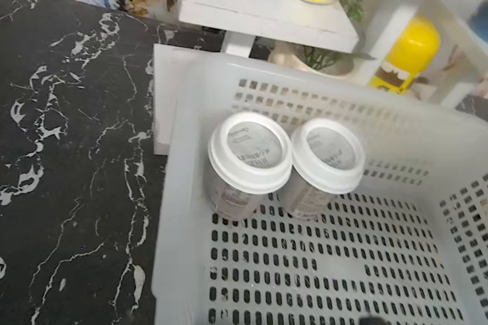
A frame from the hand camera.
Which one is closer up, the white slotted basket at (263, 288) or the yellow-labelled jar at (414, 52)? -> white slotted basket
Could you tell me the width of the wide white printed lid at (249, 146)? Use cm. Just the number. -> 6.8
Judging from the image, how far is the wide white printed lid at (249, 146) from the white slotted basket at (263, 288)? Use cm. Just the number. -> 11.3
